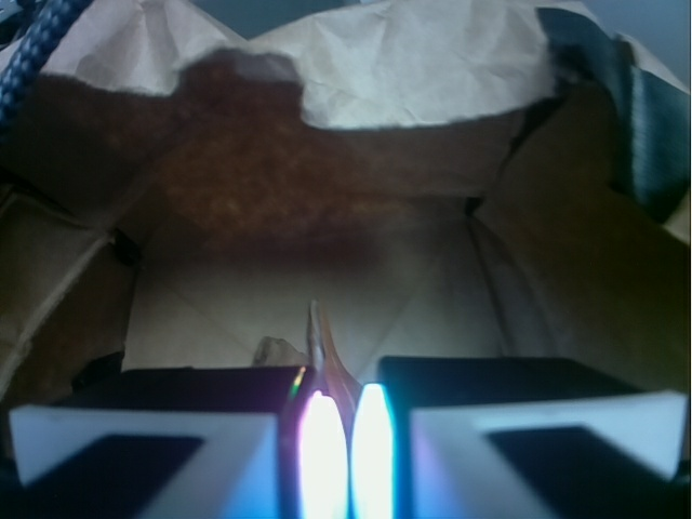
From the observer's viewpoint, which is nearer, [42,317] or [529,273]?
[42,317]

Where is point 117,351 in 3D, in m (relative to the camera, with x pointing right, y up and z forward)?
(-0.085, -0.035, 0.139)

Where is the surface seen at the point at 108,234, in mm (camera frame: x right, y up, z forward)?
(-63, 9, 99)

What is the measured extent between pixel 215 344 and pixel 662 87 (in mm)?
151

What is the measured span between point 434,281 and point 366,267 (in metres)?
0.030

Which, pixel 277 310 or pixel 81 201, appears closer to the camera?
pixel 81 201

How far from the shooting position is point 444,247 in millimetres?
160

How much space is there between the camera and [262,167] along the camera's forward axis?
13.9cm

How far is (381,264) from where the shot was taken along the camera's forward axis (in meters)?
0.157

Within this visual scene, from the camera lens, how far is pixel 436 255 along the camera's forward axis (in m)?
0.158

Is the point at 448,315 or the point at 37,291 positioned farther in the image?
the point at 448,315

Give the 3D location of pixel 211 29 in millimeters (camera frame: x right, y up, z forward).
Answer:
(-18, 35, 51)

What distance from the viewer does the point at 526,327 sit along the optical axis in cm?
14.3

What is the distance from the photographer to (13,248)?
7.6 centimetres

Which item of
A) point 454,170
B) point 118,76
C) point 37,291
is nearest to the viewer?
point 118,76

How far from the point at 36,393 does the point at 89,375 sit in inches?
0.83

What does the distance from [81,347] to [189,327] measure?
0.129ft

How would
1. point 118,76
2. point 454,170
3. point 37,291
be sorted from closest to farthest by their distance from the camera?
point 118,76
point 37,291
point 454,170

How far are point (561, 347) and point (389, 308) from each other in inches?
2.71

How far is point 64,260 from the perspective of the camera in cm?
8.8

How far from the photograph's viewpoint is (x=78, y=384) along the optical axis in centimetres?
12.3

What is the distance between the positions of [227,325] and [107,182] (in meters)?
0.075

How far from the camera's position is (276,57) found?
5.1cm
